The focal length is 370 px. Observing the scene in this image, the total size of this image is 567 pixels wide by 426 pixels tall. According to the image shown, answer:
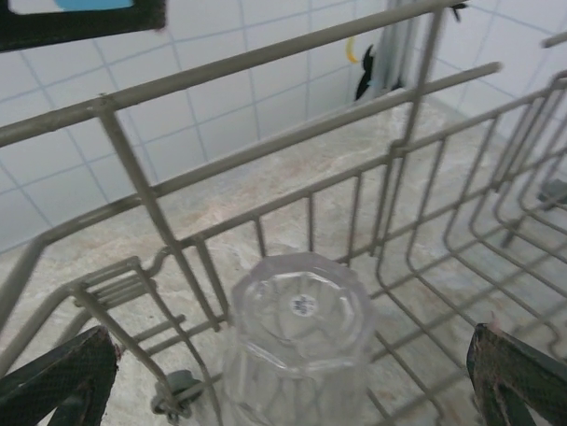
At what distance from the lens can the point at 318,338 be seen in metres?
0.155

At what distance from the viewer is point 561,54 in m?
0.381

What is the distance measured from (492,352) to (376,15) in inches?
4.24

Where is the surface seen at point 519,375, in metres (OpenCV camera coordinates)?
(0.048, 0.033, 0.074)

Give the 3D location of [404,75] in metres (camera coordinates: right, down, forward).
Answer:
(0.188, -0.215, 0.566)

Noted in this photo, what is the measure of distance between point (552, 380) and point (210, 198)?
368mm

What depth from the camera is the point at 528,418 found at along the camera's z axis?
0.260 ft

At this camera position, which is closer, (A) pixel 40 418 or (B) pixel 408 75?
(A) pixel 40 418

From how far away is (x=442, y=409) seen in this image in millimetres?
253

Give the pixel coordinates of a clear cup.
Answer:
(297,336)

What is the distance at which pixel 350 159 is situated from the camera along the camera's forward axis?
17.22 inches

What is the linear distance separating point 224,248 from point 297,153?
160 mm

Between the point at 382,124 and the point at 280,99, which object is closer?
the point at 382,124

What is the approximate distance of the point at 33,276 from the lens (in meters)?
0.348

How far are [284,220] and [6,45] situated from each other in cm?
27.9

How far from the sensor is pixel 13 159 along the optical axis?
0.373m

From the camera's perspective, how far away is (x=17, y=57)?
0.322 m
